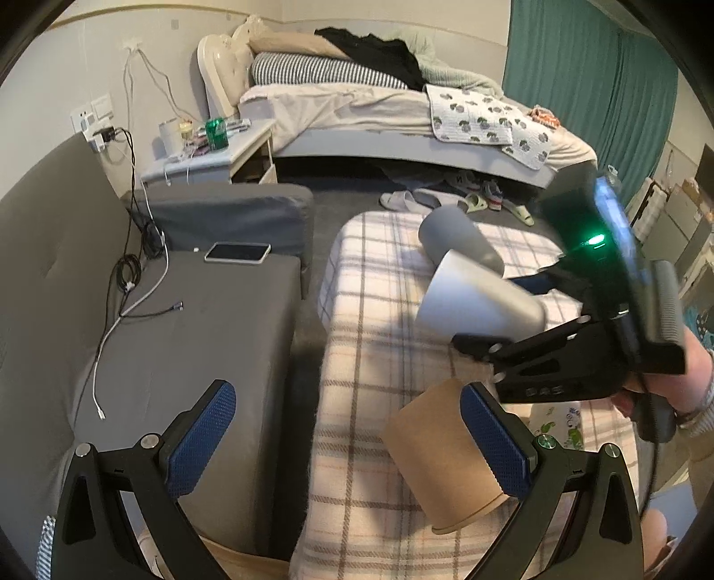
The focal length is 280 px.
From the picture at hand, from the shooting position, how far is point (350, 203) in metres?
1.34

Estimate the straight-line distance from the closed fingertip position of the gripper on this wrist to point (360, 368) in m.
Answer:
0.12

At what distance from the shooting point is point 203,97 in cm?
90.8

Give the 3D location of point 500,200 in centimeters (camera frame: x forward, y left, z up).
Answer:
(132.9, -89.7, 60.9)

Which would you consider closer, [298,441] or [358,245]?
[358,245]

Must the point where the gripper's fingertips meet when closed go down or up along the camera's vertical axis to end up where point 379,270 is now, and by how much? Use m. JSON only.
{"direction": "up", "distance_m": 0.078}

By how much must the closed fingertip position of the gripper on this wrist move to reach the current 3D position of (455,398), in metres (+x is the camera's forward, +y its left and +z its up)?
(0.028, -0.070, -0.024)

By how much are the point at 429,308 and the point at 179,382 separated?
0.46m

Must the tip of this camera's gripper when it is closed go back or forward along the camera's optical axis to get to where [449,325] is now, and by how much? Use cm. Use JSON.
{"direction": "forward", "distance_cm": 7.0}

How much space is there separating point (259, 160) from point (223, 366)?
0.97 metres

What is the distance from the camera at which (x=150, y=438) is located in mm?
62

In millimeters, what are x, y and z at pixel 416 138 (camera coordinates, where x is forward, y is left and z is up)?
(1060, -321, 763)

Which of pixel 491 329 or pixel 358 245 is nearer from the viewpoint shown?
pixel 491 329

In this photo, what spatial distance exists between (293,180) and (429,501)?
1658 millimetres

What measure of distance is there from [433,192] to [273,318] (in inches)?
43.51

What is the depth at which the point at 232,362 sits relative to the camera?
0.47 meters

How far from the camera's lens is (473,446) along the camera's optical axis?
0.436ft

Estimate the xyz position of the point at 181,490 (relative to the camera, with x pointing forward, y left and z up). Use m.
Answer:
(0.057, 0.049, -0.055)

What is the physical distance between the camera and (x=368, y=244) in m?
0.36

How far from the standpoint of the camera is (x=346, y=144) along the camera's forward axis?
3.670 ft

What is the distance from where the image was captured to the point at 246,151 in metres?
0.80

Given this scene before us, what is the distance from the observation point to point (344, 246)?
1.176ft

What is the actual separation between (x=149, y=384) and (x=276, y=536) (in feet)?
1.43

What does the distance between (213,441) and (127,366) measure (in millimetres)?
554

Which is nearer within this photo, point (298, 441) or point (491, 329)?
point (491, 329)

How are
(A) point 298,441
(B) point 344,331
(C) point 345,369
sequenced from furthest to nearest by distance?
(A) point 298,441
(B) point 344,331
(C) point 345,369

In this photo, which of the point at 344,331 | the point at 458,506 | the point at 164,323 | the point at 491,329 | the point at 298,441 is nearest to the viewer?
the point at 458,506
